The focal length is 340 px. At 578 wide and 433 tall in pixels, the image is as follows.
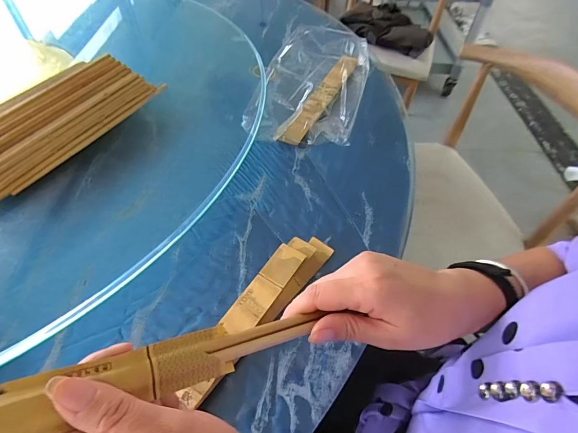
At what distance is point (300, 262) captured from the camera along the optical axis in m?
0.360

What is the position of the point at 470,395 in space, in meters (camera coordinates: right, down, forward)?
(0.131, 0.129, 0.245)

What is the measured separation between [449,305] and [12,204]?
0.457 meters

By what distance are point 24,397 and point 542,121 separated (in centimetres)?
218.2

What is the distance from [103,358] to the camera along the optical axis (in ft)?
0.568

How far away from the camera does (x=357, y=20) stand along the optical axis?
130.4 cm

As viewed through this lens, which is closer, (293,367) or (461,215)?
(293,367)

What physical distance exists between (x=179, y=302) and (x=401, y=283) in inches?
8.89

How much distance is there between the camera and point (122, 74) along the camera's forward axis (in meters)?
0.497

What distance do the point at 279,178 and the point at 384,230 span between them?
15.5cm

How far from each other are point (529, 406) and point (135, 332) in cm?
31.8

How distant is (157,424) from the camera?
0.514 ft

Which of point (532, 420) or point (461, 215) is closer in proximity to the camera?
point (532, 420)

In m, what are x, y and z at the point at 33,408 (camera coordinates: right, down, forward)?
(-0.114, 0.086, 0.152)

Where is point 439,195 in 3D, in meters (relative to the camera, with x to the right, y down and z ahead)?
(0.375, -0.052, 0.848)

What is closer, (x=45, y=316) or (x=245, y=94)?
(x=45, y=316)

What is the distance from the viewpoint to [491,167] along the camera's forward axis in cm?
155.3

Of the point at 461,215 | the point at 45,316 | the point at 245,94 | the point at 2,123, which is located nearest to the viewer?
the point at 45,316

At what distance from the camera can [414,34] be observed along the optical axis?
125.4cm

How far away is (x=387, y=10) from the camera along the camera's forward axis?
1.288 metres

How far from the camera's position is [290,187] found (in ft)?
1.485

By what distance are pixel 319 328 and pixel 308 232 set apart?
0.619 feet

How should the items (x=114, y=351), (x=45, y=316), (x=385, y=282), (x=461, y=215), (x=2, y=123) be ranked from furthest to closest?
1. (x=461, y=215)
2. (x=2, y=123)
3. (x=45, y=316)
4. (x=385, y=282)
5. (x=114, y=351)
